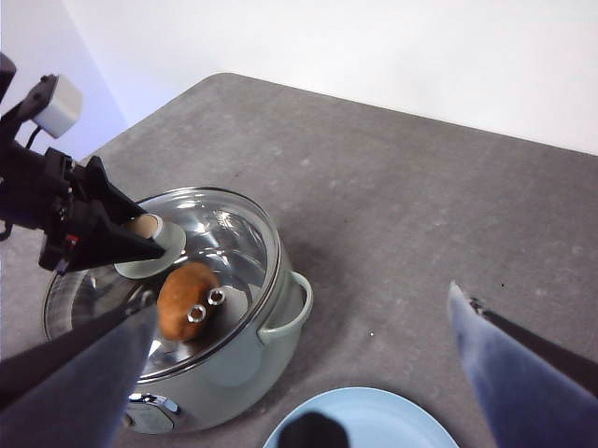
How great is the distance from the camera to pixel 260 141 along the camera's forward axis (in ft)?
2.628

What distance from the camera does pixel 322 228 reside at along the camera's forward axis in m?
0.619

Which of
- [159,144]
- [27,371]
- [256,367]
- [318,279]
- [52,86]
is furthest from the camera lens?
[159,144]

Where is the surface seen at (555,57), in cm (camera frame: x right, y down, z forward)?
(34.0, -22.6, 57.7)

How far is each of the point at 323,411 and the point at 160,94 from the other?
115.6 cm

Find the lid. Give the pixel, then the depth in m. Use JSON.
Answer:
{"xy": [225, 253], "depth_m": 0.523}

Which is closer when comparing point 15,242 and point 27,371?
point 27,371

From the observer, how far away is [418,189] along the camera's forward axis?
642 millimetres

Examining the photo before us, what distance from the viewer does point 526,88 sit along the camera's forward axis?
24.77 inches

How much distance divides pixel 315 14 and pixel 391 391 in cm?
64.9

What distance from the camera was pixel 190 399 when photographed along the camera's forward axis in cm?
37.5

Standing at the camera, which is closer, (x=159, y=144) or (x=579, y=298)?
(x=579, y=298)

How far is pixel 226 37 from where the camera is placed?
952 mm

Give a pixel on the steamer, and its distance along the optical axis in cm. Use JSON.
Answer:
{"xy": [234, 355], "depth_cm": 37.2}

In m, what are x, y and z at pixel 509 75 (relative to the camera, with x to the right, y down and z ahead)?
(0.303, -0.220, 0.631)

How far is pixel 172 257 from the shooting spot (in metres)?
0.392

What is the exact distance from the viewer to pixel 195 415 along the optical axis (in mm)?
393

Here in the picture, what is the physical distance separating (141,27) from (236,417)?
41.70 inches

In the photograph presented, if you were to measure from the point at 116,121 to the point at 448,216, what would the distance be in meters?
1.364
